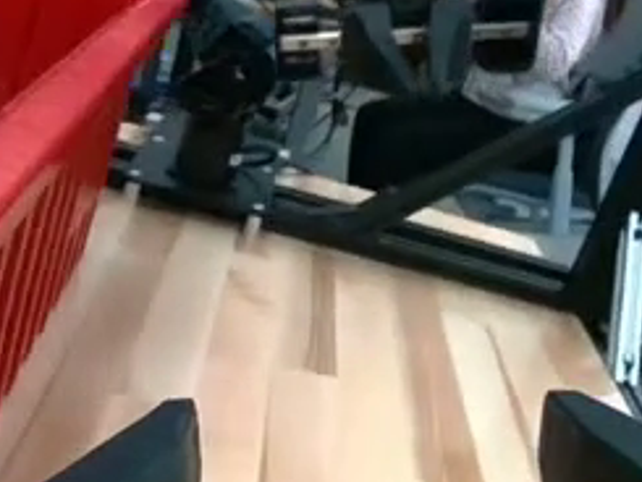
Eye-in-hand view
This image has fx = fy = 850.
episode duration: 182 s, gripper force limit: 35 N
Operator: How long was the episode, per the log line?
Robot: The episode lasted 182 s.
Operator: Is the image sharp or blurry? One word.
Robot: blurry
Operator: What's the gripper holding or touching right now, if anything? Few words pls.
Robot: nothing, jaws look empty
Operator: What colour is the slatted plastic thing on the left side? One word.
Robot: red
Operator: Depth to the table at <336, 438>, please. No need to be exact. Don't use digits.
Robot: Fifty centimetres
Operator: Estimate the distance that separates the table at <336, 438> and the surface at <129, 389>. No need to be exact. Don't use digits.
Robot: Thirteen centimetres
